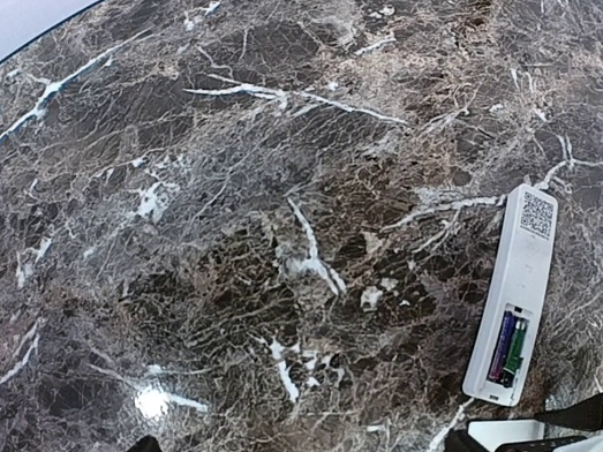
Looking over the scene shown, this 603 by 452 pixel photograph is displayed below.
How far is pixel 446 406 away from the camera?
22.2cm

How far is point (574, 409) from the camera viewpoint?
6.66 inches

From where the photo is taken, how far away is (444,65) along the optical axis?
304 millimetres

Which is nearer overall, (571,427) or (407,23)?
(571,427)

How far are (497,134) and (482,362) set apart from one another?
17.7cm

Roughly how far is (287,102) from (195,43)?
0.10 meters

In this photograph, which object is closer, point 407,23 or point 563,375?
point 563,375

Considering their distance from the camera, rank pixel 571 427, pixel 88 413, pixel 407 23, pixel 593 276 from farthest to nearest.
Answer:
pixel 407 23 > pixel 593 276 > pixel 88 413 > pixel 571 427

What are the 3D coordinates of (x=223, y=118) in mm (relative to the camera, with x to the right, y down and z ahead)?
(-57, -79, 280)

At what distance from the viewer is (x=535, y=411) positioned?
0.724ft

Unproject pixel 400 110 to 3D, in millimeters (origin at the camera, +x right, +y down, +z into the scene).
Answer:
(75, -88, 287)

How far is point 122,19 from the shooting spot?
0.32 meters

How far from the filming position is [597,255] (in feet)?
0.84

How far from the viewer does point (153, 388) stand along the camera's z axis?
0.729ft

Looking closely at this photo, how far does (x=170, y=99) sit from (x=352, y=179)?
152mm

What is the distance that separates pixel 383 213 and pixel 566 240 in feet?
0.50

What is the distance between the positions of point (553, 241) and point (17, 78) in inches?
19.27

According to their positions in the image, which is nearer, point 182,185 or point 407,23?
point 182,185

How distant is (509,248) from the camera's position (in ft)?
0.77

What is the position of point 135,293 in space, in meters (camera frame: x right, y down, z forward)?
(-0.108, 0.043, 0.240)

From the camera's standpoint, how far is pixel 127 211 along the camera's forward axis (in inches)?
10.12

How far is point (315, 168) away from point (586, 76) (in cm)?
30.8

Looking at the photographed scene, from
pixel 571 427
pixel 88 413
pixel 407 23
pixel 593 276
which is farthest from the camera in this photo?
pixel 407 23
